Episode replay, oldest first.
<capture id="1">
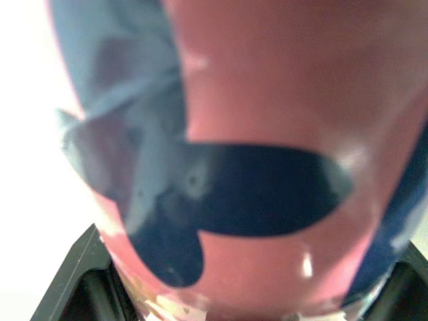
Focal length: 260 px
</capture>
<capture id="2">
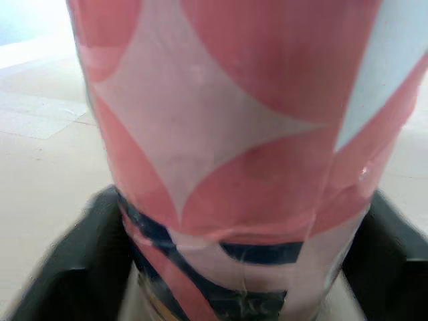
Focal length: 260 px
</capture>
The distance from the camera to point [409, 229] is 0.061 m.
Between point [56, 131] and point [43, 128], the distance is 0.012 m.
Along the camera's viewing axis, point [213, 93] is 0.048 m out.
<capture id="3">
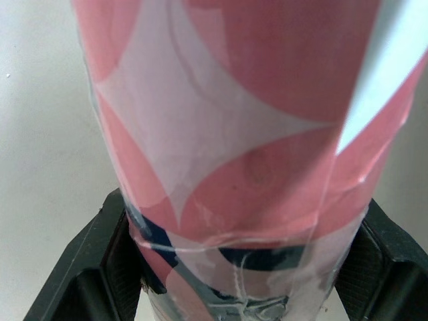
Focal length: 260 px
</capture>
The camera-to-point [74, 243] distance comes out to 0.064 m.
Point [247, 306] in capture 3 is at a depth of 0.061 m.
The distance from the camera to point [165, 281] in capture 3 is 0.064 m.
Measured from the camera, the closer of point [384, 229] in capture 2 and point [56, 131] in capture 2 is point [384, 229] in capture 2.
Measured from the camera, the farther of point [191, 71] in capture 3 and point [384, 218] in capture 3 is point [384, 218] in capture 3.
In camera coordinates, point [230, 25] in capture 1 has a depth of 0.051 m.
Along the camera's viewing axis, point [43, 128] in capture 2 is 0.199 m out.
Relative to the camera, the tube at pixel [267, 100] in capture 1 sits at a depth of 0.052 m.
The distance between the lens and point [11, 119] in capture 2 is 0.211 m.
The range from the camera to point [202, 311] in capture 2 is 0.061 m.
